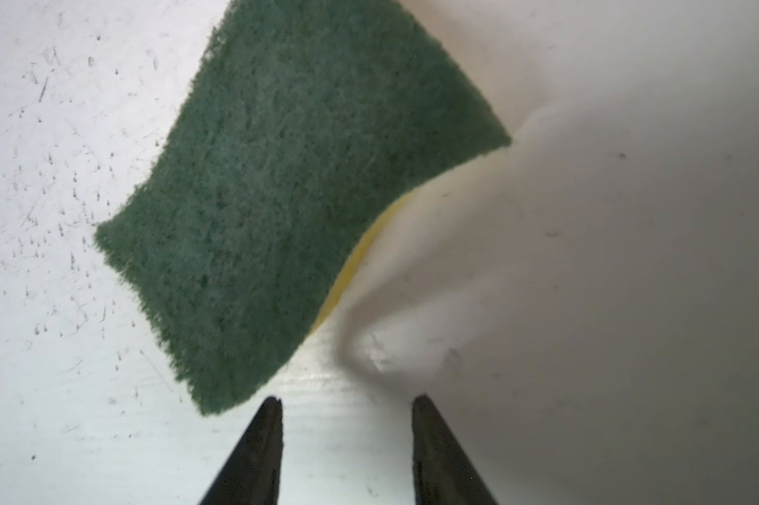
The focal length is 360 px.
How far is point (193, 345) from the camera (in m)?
0.105
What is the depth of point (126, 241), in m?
0.112
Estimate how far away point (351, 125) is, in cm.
8.2
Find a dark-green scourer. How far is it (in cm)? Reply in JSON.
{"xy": [332, 109], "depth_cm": 8.4}
